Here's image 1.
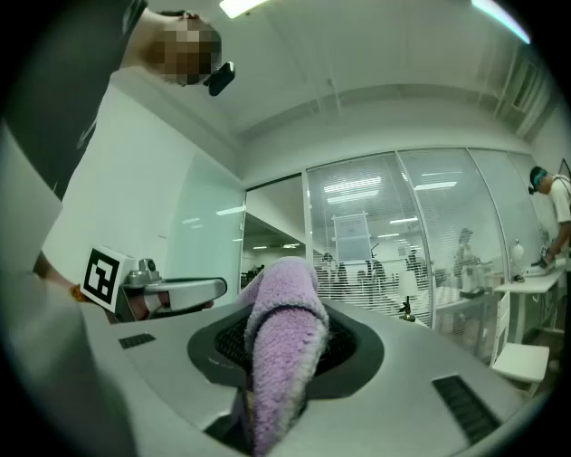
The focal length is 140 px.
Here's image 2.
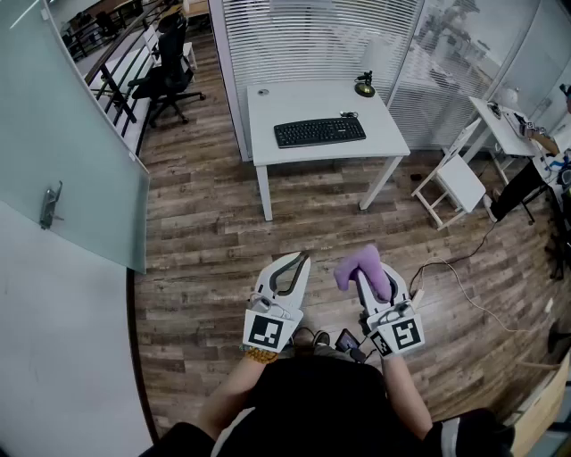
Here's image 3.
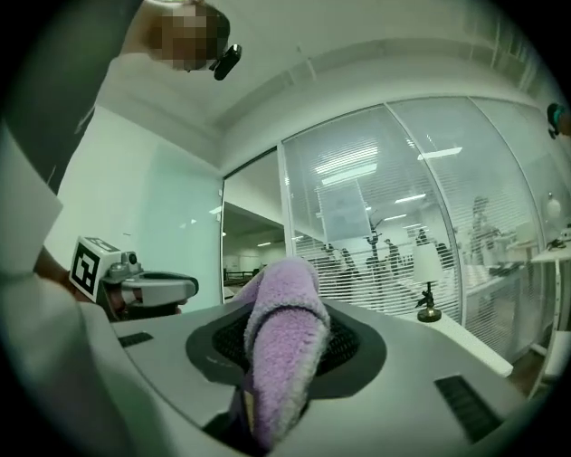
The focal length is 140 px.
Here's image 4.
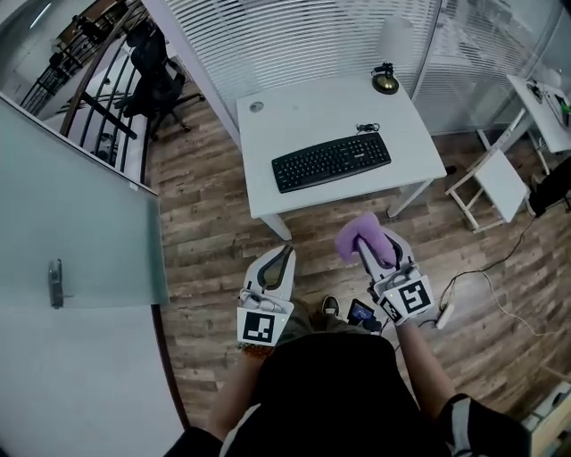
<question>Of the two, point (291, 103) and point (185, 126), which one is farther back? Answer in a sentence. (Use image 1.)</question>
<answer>I think point (291, 103).</answer>
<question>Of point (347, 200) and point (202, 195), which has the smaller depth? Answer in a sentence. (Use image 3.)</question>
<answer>Point (347, 200) is the nearer one.</answer>
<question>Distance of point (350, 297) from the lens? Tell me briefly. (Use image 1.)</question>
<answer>Looks like 1.05 m.</answer>
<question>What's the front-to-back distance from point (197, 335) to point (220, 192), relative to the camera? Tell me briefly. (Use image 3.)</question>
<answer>Approximately 1.57 m.</answer>
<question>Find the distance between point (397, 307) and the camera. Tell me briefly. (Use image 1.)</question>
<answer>Somewhere near 0.84 m.</answer>
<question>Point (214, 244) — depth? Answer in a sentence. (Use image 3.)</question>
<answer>The camera is 1.44 m from point (214, 244).</answer>
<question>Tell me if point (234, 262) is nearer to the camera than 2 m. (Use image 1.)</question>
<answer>yes</answer>
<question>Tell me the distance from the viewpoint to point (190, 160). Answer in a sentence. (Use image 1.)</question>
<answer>I'd say 1.19 m.</answer>
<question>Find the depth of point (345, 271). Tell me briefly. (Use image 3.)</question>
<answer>0.81 m, roughly.</answer>
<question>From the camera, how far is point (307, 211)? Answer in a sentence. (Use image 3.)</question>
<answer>That's 1.02 m.</answer>
